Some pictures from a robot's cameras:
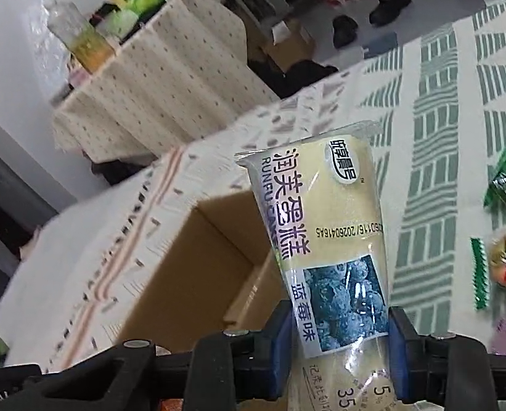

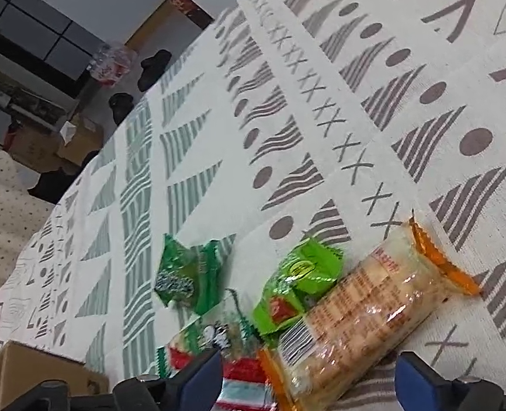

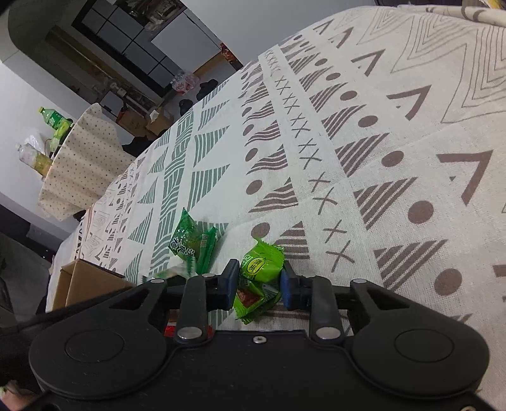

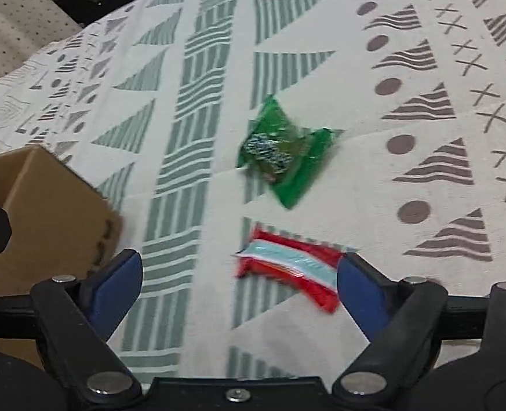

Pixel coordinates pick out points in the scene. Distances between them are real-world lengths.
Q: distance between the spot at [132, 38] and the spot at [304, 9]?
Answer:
I get 25.6 cm.
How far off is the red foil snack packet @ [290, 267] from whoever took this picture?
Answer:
I'd say 22.6 cm.
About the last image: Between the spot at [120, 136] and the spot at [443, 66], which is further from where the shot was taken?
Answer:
Looks like the spot at [120, 136].
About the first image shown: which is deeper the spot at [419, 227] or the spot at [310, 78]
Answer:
I think the spot at [310, 78].
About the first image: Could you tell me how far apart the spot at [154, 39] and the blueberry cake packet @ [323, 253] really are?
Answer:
Looks like 96.5 cm.
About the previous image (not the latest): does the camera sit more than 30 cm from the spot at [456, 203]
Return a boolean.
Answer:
false
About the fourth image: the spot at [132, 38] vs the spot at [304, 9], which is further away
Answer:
The spot at [132, 38] is further away.
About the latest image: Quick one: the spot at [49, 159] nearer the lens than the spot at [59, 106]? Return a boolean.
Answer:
true
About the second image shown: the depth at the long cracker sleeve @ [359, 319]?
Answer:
That's 17.3 cm.
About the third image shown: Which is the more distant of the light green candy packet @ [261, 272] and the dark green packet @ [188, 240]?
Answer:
The dark green packet, I'd say.
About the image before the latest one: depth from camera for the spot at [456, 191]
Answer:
Looks like 10.9 cm.
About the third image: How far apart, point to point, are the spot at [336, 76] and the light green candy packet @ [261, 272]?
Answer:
Around 22.3 cm.
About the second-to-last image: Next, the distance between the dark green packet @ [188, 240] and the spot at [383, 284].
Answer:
Looks like 17.0 cm.
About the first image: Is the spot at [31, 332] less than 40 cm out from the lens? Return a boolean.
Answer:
false
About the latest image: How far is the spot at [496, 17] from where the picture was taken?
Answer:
About 25.0 cm.
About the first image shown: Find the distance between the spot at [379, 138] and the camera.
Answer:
50.6 cm or so.
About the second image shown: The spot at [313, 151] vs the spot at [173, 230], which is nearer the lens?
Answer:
The spot at [313, 151] is nearer.
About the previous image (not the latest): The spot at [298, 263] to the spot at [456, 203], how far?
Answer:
Roughly 11.6 cm in a straight line.
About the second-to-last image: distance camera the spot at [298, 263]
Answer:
16.4 cm.
